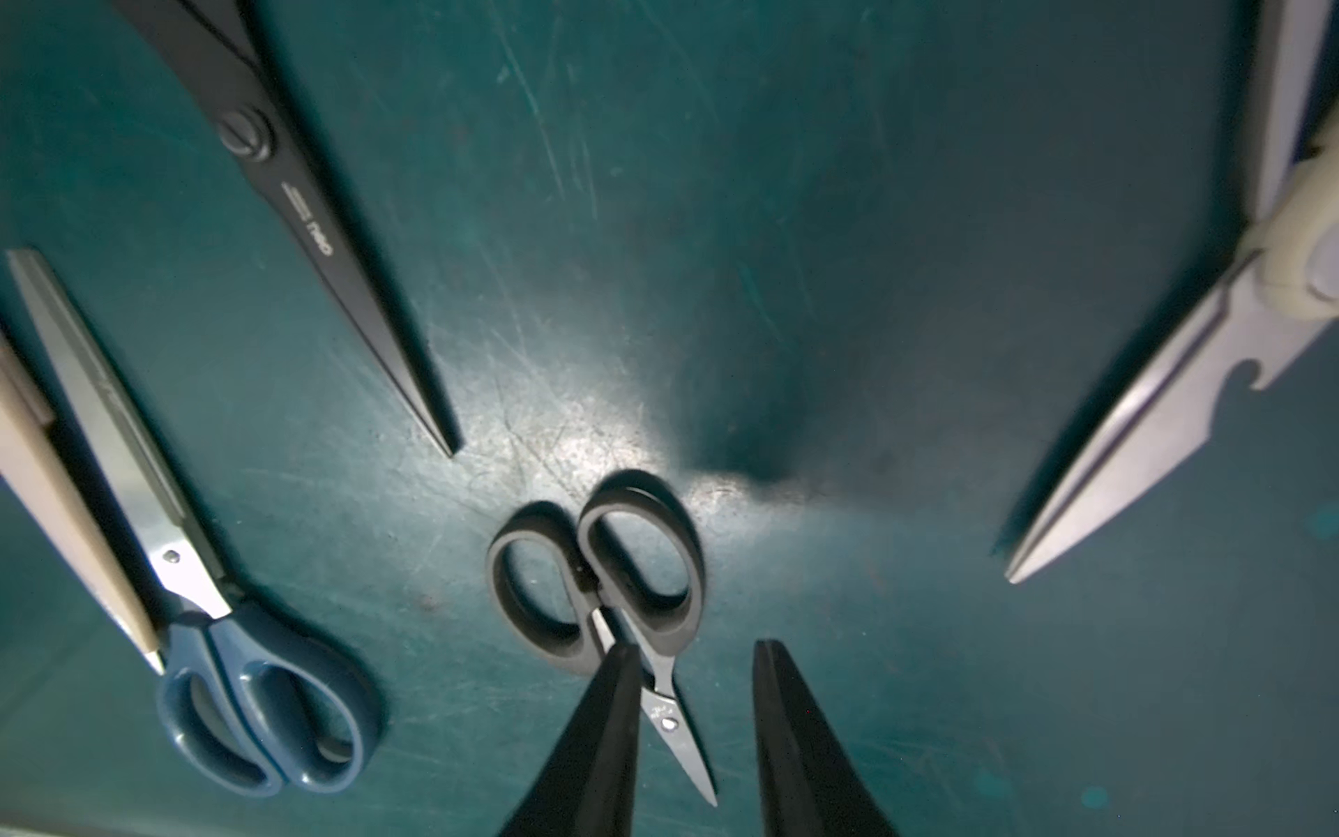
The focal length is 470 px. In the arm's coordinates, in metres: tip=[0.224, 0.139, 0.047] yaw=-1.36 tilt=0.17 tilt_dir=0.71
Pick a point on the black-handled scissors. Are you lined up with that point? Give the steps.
Black-handled scissors: at (197, 33)
Spot straight below the gripper: (684, 570)
Error right in the image ≈ -0.099 m
Error up in the image ≈ 0.115 m
Image right, in the arm's axes = (cos(yaw), sin(yaw)) = (cos(-1.36), sin(-1.36)) = (0.209, -0.978)
Image up, in the arm's axes = (-sin(yaw), cos(yaw)) = (0.978, 0.209)
Move = error right × image right + error up × image up = -0.099 × (0.209, -0.978) + 0.115 × (0.978, 0.209) = (0.092, 0.121) m
Target = tip + move = (0.224, 0.139) + (0.092, 0.121) = (0.316, 0.260) m
Distance to move = √(0.092² + 0.121²) = 0.152 m
Lined up (within 0.02 m)? 0.152 ≥ 0.02, so no
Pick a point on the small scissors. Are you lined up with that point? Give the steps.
Small scissors: at (597, 570)
Spot straight below the gripper: (684, 570)
Error right in the image ≈ -0.024 m
Error up in the image ≈ -0.002 m
Image right, in the arm's axes = (cos(yaw), sin(yaw)) = (cos(-1.36), sin(-1.36)) = (0.209, -0.978)
Image up, in the arm's axes = (-sin(yaw), cos(yaw)) = (0.978, 0.209)
Move = error right × image right + error up × image up = -0.024 × (0.209, -0.978) + (-0.002) × (0.978, 0.209) = (-0.007, 0.023) m
Target = tip + move = (0.224, 0.139) + (-0.007, 0.023) = (0.217, 0.162) m
Distance to move = √((-0.007)² + 0.023²) = 0.024 m
Lined up (within 0.02 m)? 0.024 ≥ 0.02, so no
